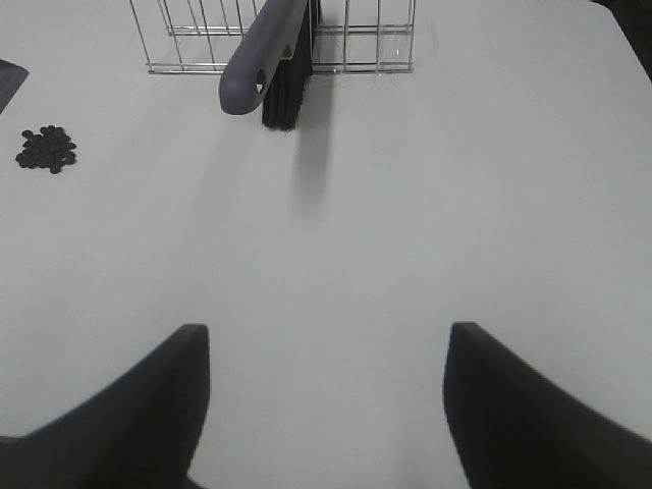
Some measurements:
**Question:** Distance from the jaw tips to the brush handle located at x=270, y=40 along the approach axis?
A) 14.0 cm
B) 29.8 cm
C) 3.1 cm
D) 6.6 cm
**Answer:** B)

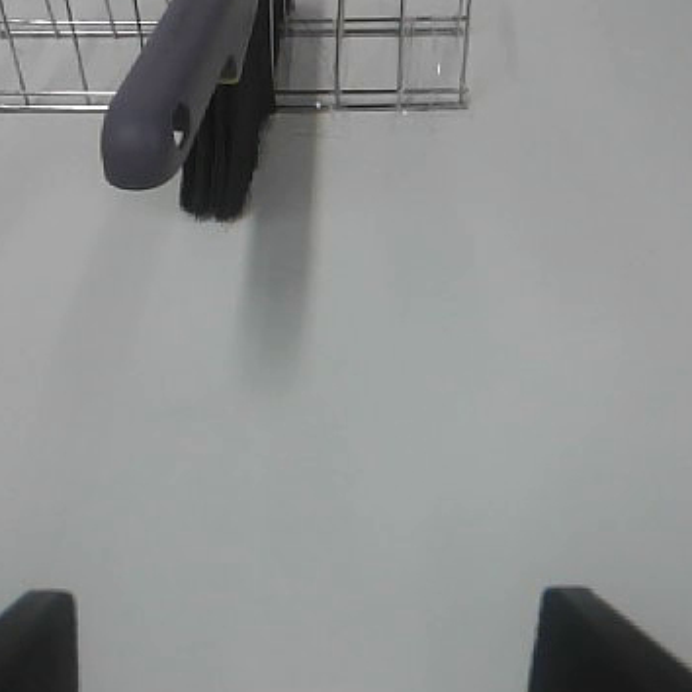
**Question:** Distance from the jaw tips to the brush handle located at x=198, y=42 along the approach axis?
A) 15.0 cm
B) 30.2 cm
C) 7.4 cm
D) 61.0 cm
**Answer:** B)

